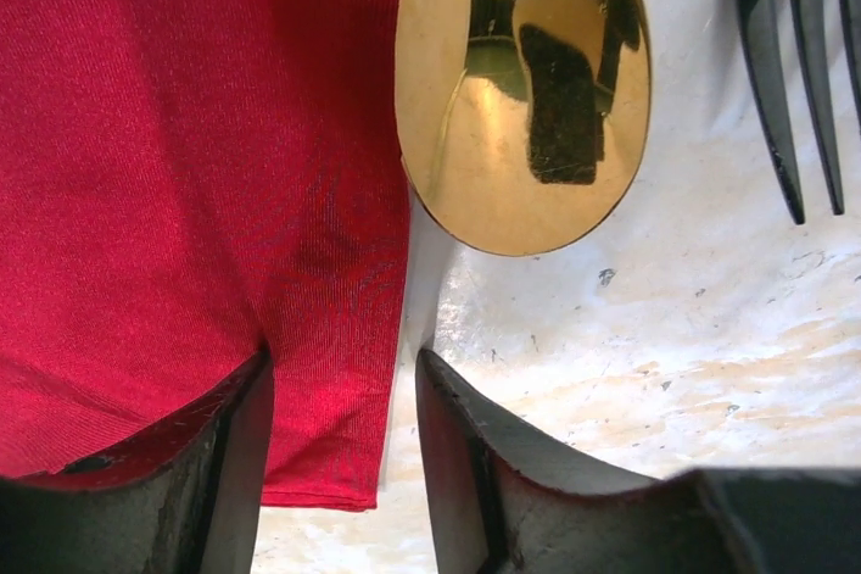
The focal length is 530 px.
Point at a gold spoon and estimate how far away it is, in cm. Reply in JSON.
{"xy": [524, 68], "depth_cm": 7.2}
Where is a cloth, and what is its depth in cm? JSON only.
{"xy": [127, 195], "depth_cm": 10.9}
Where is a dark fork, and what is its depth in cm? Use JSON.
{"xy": [765, 18], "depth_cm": 8.0}
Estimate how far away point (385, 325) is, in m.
0.137
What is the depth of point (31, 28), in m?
0.085
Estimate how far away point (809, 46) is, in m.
0.082
